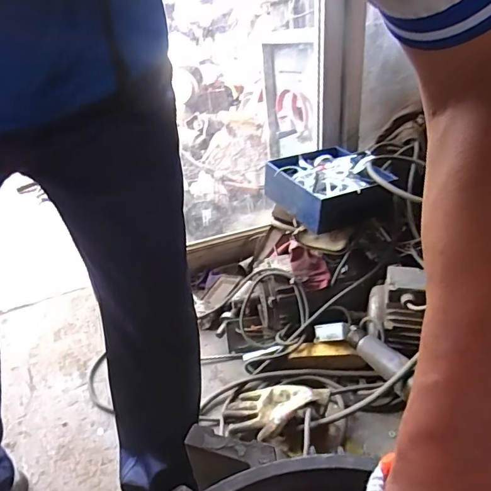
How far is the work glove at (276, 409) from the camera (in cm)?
88.5
